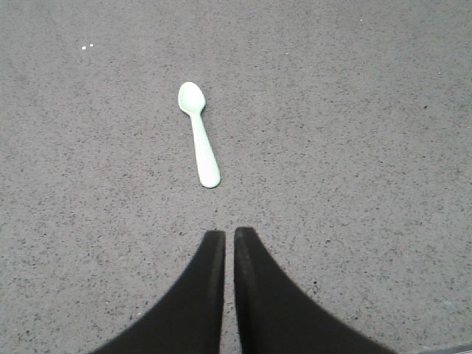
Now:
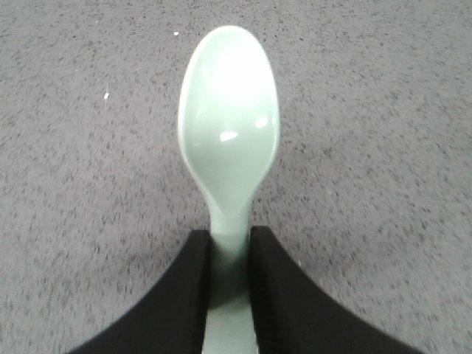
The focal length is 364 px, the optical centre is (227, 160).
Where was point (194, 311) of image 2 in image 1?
on the gripper
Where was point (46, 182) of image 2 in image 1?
[123, 136]
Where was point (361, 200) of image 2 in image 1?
[344, 159]
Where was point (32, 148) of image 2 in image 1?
[117, 118]
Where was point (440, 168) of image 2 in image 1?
[402, 144]
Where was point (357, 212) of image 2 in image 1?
[340, 166]
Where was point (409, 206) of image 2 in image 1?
[379, 164]
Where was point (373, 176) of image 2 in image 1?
[353, 146]
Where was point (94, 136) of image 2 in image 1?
[159, 114]
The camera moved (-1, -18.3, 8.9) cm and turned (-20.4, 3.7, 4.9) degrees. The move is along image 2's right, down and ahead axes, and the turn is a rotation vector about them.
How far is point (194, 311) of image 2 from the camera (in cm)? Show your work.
Match in image 1: it moves with the camera, so can't triangulate
Depth ≈ 7.6 cm
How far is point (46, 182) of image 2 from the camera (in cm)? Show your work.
Match in image 1: (123, 136)
Lens distortion: small
Without the rotation = (123, 136) rotated by (20.4, -3.7, -4.9) degrees = (78, 6)
Parallax in y = 6 - 182 = -176 px
Pixels from centre = 6 - 160 = -154 px
Depth = (focal length · move down - pixels from centre · move ahead) / parallax = (364 · (-18.3) - (-154) · 8.9) / (-176) = (-6661.2 - (-1370.6)) / (-176) = -5290.6 / (-176) = 30.1 cm
